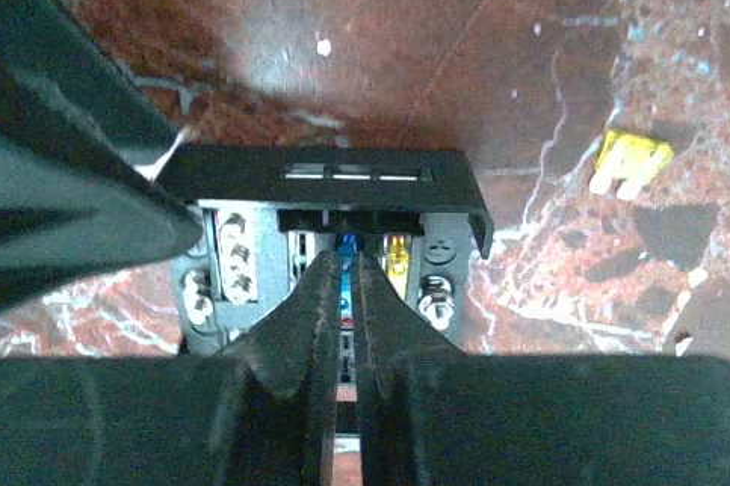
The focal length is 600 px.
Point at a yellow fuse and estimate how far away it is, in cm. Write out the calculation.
Pixel: (631, 160)
Edges: (597, 159), (656, 174)
Size in pixels = √((656 − 597)² + (174 − 159)²) = 61 px
Actual size ≈ 1.7 cm
Distance = focal length × actual size / size in pixels = 600 × 1.7 / 61 = 16.7 cm
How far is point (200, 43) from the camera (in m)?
0.154
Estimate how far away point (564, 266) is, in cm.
18.8
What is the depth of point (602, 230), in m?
0.181
